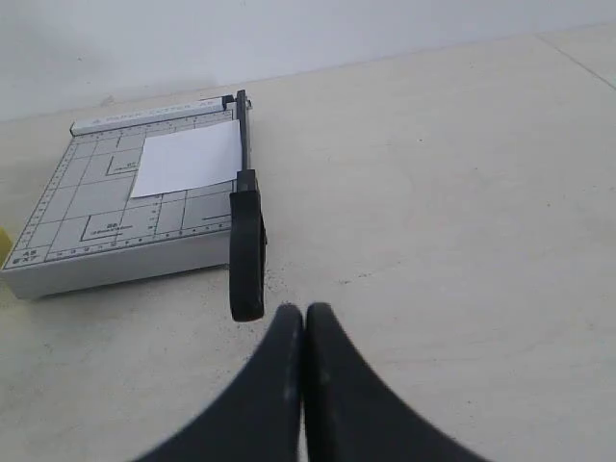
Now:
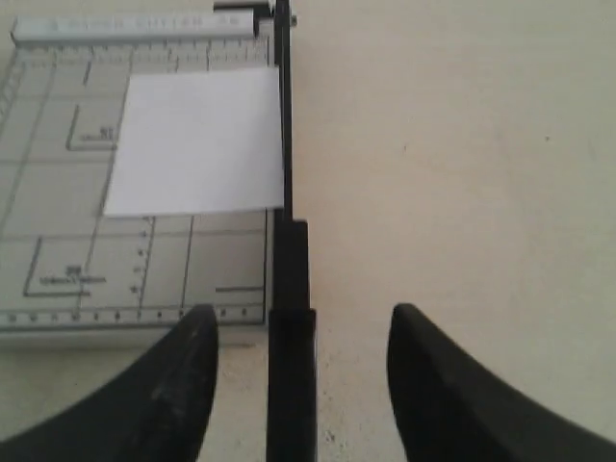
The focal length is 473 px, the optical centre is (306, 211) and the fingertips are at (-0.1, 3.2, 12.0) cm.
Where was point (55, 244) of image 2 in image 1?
[99, 216]
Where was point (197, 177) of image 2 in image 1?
[189, 174]
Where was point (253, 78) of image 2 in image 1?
[223, 126]
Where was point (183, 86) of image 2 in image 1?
[179, 136]
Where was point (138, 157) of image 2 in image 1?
[151, 171]
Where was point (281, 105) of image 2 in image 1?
[241, 133]
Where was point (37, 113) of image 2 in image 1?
[86, 163]
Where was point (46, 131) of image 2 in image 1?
[93, 169]
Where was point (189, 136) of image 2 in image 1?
[183, 157]
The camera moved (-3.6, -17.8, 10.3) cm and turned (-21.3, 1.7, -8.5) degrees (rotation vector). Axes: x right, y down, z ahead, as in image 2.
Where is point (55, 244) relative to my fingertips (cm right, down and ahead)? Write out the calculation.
In image 1: (99, 216)
Lens distortion: small
With the camera's turn undone = (99, 216) rotated by (21.3, -1.7, 8.5) degrees = (80, -5)
Disparity in y = -5 − 244 = -249 px
Pixels from centre = -5 − 211 = -216 px
Depth = (focal length × move down − pixels from centre × move ahead) / disparity = (473 × (-17.8) − (-216) × 10.3) / (-249) = (-8419.4 − (-2224.8)) / (-249) = -6194.6 / (-249) = 24.9 cm
Right of the camera ≈ -13.0 cm
Down from the camera ≈ 1.7 cm
From the fingertips = (right, down, depth) − fingertips = (-13.0, 1.7, 24.9) − (-0.1, 3.2, 12.0) = (-12.9, -1.5, 12.9) cm
Would the fingertips close on that exact spot? no
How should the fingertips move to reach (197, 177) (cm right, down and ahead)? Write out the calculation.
In image 1: (189, 174)
Lens distortion: small
With the camera's turn undone = (189, 174) rotated by (21.3, -1.7, 8.5) degrees = (181, -39)
Disparity in y = -39 − 177 = -216 px
Pixels from centre = -39 − 211 = -250 px
Depth = (focal length × move down − pixels from centre × move ahead) / disparity = (473 × (-17.8) − (-250) × 10.3) / (-216) = (-8419.4 − (-2575)) / (-216) = -5844.4 / (-216) = 27.1 cm
Right of the camera = (x − centre x) × depth / focal length = (197 − 306) × 27.1 / 473 = -6.2 cm
Down from the camera = (y − centre y) × depth / focal length = (177 − 211) × 27.1 / 473 = -1.9 cm
From the fingertips = (right, down, depth) − fingertips = (-6.2, -1.9, 27.1) − (-0.1, 3.2, 12.0) = (-6.1, -5.1, 15.1) cm
Would the fingertips close on that exact spot? no
